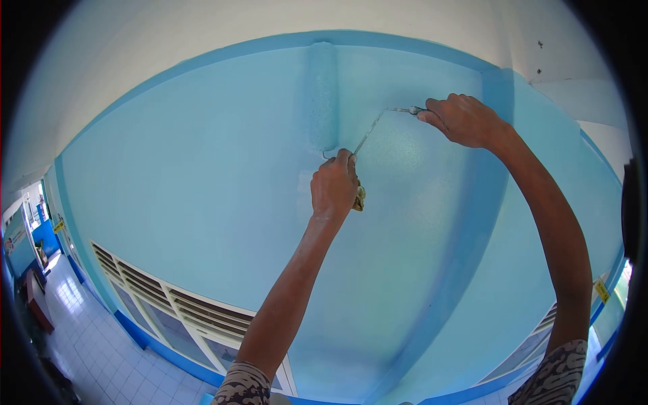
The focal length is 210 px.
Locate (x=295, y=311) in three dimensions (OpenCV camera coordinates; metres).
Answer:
(-0.039, 0.154, 0.292)

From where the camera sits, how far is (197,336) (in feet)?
3.223

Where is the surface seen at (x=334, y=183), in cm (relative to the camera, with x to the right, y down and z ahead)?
(2.1, -4.5, 33.4)

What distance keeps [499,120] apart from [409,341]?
825mm

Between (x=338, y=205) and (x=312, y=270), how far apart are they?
4.29 inches

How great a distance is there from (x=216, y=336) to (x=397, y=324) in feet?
3.236

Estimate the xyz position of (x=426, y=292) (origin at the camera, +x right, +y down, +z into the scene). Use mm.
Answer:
(335, 260, 562)

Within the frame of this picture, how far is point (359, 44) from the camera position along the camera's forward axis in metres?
0.317

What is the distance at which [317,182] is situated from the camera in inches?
13.93

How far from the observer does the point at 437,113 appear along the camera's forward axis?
10.21 inches

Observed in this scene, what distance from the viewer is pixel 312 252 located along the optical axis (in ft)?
1.003

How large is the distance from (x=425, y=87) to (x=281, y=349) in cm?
59.6

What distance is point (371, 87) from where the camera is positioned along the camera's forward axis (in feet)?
1.267

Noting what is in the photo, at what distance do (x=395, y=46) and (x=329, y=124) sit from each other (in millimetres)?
232

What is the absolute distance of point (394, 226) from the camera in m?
0.512

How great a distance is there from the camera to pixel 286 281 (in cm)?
29.9

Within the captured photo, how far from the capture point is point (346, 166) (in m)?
0.349

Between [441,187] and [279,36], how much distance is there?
0.489 meters
